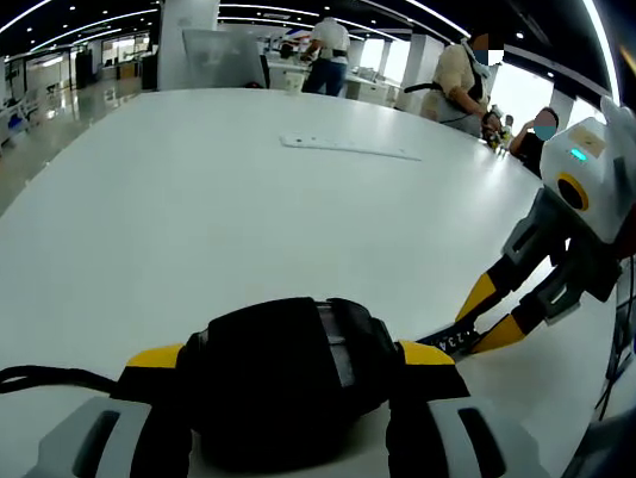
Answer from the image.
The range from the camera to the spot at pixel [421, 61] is 444.3 cm.
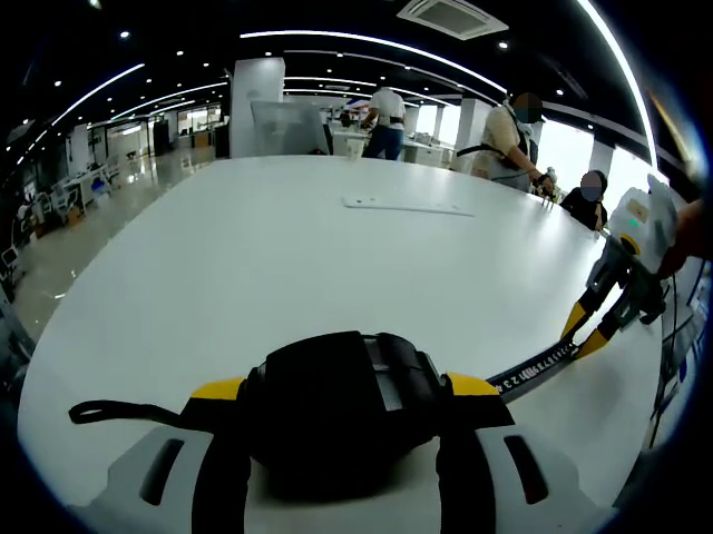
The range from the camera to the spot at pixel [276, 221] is 34.8 cm.
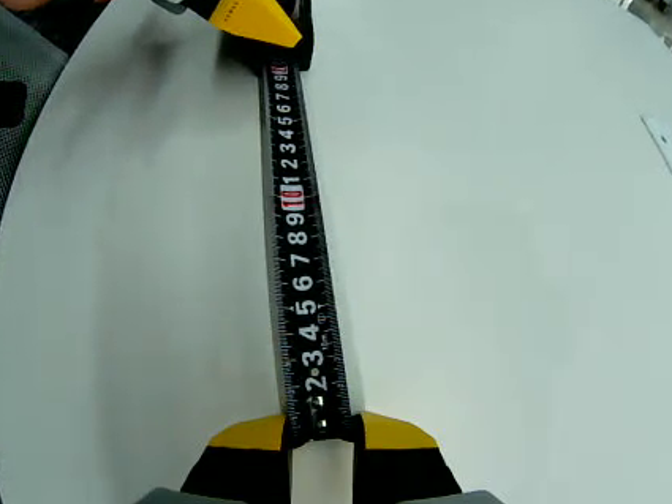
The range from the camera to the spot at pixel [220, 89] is 18.8 cm.
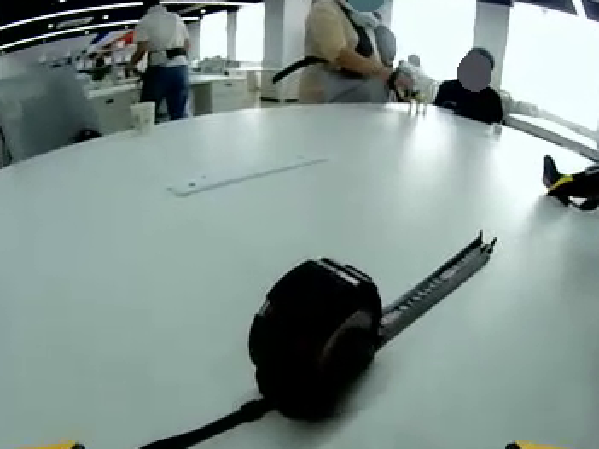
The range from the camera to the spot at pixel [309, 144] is 82.0 cm.
